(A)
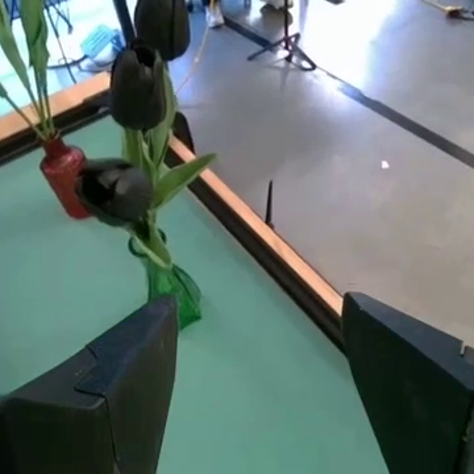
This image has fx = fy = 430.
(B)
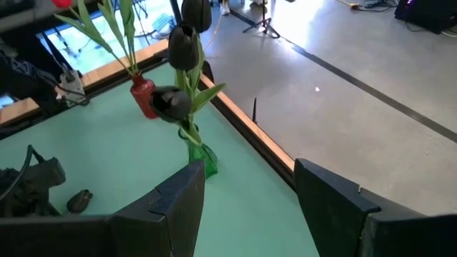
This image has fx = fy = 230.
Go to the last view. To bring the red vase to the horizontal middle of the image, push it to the right.
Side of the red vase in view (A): left.
